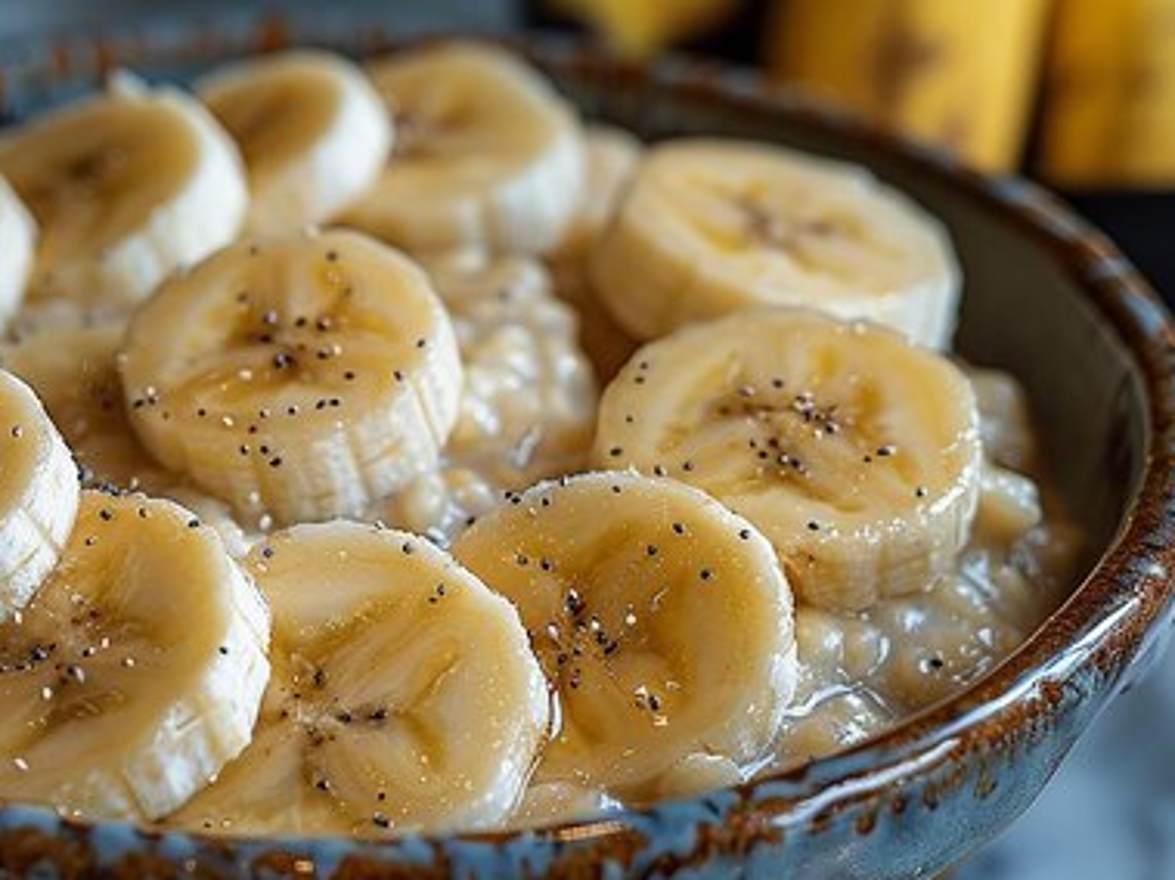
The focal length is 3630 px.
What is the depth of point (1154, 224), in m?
0.407
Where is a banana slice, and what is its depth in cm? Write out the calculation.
Location: (810, 444)
Edges: (627, 367), (975, 509)
Apparent size = sqrt((975 - 627)^2 + (509 - 367)^2) = 376 px
Real size: about 3.4 cm
Distance from the camera = focal length * real size / apparent size = 3630 * 3.4 / 376 = 32.8 cm
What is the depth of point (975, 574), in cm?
33.0
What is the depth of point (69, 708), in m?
0.298
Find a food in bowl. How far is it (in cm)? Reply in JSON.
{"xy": [330, 466], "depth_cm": 32.0}
